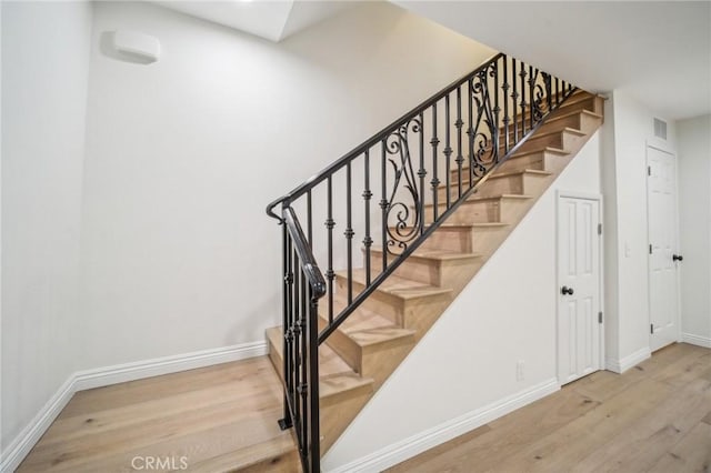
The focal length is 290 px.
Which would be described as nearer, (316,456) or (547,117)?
(316,456)

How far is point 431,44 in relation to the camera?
3.49 metres

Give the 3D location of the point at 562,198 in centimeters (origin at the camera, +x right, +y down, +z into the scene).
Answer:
(172, -32, 244)

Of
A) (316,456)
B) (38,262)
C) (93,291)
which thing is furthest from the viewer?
(93,291)

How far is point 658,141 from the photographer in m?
3.15

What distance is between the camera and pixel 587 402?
2.22 m

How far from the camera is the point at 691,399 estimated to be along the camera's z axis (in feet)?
7.39

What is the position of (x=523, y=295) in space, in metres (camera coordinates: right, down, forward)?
(1.25, 0.44, 2.18)

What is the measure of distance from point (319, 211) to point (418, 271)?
1.15 meters

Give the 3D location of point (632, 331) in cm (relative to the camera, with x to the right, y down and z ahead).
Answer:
(267, 91, 283)

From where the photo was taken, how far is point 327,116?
284 centimetres

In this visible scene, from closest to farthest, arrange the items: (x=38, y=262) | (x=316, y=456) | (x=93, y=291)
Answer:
(x=316, y=456) → (x=38, y=262) → (x=93, y=291)

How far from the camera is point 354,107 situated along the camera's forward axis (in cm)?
299

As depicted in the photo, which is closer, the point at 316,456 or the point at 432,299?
the point at 316,456

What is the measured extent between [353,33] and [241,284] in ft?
8.86

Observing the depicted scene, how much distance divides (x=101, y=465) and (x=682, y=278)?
5426 mm

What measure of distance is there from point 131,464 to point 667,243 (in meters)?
5.01

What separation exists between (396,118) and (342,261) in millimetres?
1687

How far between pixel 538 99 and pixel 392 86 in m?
1.43

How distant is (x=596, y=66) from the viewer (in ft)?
7.33

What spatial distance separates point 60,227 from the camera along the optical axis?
1.76 m

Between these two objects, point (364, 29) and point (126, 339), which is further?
point (364, 29)

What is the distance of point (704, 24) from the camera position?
1.73 meters
